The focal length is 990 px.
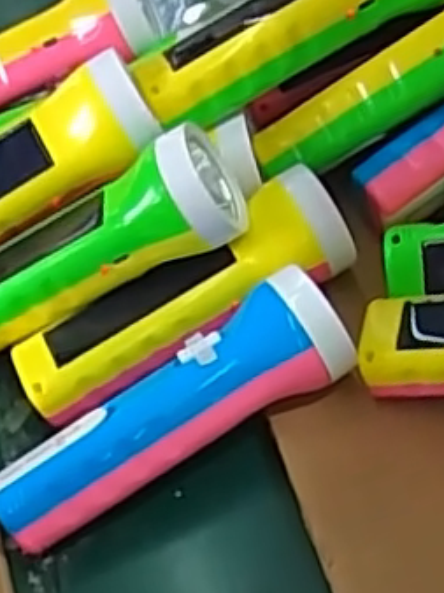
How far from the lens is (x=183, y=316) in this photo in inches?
17.41

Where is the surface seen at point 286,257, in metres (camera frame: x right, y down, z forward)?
(0.029, -0.017, 0.437)

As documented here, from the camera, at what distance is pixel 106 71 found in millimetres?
458

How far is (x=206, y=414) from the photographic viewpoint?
410 mm

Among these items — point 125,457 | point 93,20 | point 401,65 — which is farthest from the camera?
point 93,20

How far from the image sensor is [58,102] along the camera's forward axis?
47.1 cm

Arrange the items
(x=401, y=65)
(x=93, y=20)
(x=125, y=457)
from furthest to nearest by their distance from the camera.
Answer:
(x=93, y=20) > (x=401, y=65) > (x=125, y=457)

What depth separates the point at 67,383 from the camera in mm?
444

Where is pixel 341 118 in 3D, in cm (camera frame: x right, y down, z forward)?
(5.7, -8.4, 47.5)

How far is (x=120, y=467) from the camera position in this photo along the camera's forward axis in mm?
406

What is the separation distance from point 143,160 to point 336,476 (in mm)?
161

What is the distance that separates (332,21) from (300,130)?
55 millimetres

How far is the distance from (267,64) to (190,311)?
0.117m

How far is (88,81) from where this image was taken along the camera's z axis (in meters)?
0.463

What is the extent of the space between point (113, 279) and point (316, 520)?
0.140 metres

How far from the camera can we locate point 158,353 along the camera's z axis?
0.441 meters

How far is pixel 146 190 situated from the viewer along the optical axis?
0.437m

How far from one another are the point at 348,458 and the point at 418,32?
0.200 metres

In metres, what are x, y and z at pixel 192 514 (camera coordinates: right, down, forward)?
(-0.014, 0.100, 0.449)

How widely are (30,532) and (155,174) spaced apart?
160 mm

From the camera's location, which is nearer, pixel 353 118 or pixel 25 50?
pixel 353 118

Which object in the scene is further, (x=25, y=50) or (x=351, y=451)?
(x=25, y=50)
